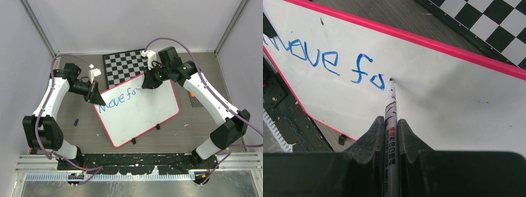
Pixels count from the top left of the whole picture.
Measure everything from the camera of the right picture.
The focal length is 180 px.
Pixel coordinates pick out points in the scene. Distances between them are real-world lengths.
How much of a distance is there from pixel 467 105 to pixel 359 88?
0.431 feet

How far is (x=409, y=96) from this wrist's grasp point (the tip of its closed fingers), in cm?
5.3

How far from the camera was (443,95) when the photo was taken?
0.169 metres

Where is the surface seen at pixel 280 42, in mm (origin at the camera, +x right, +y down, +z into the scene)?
(-154, -76, 240)

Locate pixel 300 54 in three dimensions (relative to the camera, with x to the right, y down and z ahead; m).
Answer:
(-0.126, -0.059, 0.238)

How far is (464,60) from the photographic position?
0.134 m

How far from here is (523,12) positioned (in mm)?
305

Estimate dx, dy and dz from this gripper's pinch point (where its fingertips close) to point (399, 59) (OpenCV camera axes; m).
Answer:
(0.007, -0.056, 0.012)

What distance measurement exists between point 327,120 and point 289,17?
0.776 ft

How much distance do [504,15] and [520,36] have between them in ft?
0.152

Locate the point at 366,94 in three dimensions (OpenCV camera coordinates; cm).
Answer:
(-3.7, -0.6, 23.3)

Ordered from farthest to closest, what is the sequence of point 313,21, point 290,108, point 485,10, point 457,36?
point 290,108, point 457,36, point 485,10, point 313,21

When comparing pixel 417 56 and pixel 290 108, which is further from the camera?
pixel 290 108

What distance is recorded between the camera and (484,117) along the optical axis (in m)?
0.164

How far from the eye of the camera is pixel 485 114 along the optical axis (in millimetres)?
161

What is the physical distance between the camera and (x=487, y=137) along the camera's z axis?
0.600 feet

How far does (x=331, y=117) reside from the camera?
363mm

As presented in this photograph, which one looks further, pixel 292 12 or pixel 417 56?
pixel 292 12

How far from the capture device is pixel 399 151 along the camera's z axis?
98 mm

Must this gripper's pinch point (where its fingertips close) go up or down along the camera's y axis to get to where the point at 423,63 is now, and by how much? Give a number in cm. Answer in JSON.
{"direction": "up", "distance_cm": 5.0}

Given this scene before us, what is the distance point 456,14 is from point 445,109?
0.238 metres

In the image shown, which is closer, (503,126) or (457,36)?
(503,126)

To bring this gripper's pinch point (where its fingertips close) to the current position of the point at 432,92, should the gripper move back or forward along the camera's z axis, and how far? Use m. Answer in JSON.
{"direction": "forward", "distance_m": 0.023}

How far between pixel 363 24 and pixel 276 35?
151 mm

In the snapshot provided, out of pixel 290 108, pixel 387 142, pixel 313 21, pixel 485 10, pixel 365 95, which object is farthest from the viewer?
pixel 290 108

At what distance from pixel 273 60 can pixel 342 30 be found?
0.195 m

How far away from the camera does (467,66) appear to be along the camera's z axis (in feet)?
0.444
